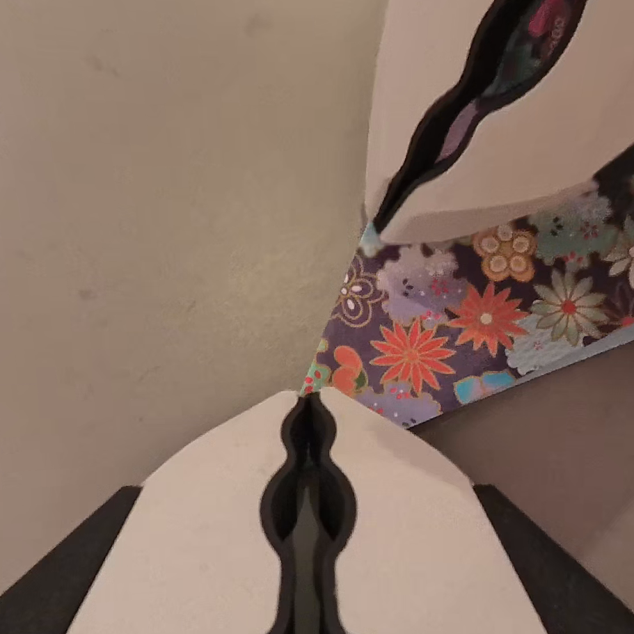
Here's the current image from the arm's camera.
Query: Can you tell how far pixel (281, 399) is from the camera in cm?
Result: The distance from the camera to pixel (281, 399) is 11.9 centimeters.
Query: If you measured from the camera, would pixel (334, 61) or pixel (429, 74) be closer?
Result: Measured from the camera, the closer of pixel (334, 61) and pixel (429, 74) is pixel (429, 74).
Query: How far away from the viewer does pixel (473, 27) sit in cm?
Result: The picture puts pixel (473, 27) at a depth of 12.5 centimeters.
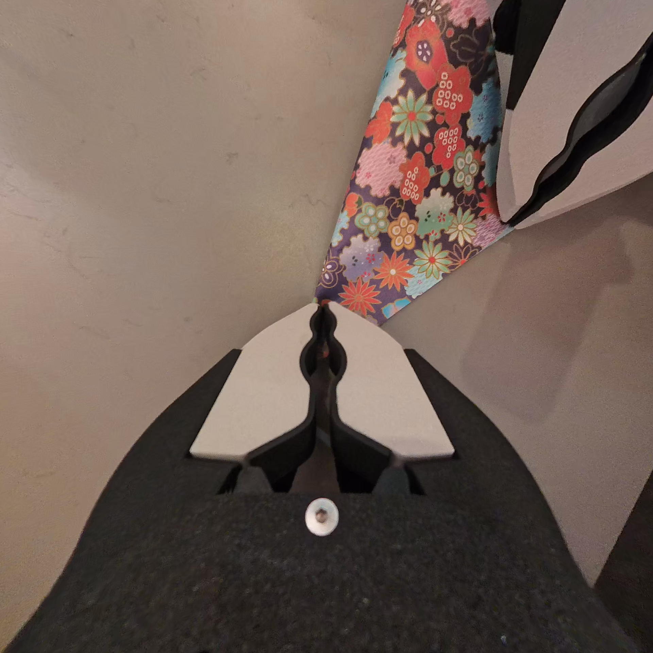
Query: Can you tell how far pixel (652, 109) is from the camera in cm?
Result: The distance from the camera to pixel (652, 109) is 8.9 centimeters.
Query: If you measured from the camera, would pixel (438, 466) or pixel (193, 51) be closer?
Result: Measured from the camera, the closer of pixel (438, 466) and pixel (193, 51) is pixel (438, 466).
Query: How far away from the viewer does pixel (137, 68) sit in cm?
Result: The picture puts pixel (137, 68) at a depth of 16.0 centimeters.
